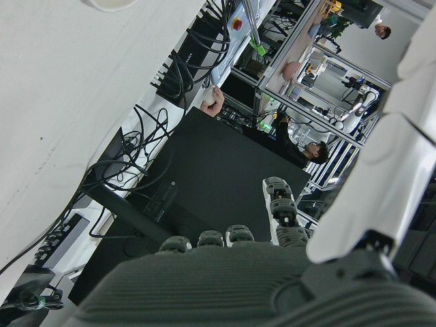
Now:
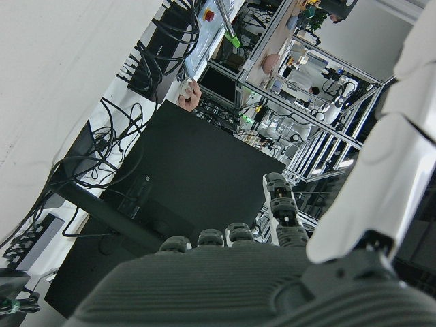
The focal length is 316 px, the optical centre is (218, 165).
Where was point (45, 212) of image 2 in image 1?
[73, 212]
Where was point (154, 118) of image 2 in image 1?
[182, 124]
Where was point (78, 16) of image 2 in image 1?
[122, 27]
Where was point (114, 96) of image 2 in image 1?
[143, 101]
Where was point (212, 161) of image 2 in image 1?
[237, 169]
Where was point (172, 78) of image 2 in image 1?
[199, 85]
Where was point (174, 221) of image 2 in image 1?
[198, 226]
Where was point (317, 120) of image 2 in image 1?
[335, 129]
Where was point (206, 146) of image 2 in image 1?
[231, 154]
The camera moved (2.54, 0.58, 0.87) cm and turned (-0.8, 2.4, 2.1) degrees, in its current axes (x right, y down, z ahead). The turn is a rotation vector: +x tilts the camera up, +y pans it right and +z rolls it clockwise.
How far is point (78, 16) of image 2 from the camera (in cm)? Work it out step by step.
Same point in image 1: (122, 27)
Lens distortion: small
Without the rotation = (122, 27) rotated by (0.8, -2.4, -2.1) degrees = (101, 24)
Parallax in x = 101 − 78 = 23 px
Pixels from centre = 101 − 218 = -117 px
Depth = (focal length × move right − pixels from centre × move ahead) ÷ parallax = (316 × 2.54 − (-117) × 0.87) ÷ 23 = (802.64 − (-101.79)) ÷ 23 = 904.43 ÷ 23 = 39.3 cm
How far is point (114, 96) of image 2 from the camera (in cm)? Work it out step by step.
Same point in image 1: (143, 101)
Lens distortion: small
Without the rotation = (143, 101) rotated by (0.8, -2.4, -2.1) degrees = (126, 99)
Parallax in x = 126 − 114 = 12 px
Pixels from centre = 126 − 218 = -92 px
Depth = (focal length × move right − pixels from centre × move ahead) ÷ parallax = (316 × 2.54 − (-92) × 0.87) ÷ 12 = (802.64 − (-80.04)) ÷ 12 = 882.68 ÷ 12 = 73.6 cm
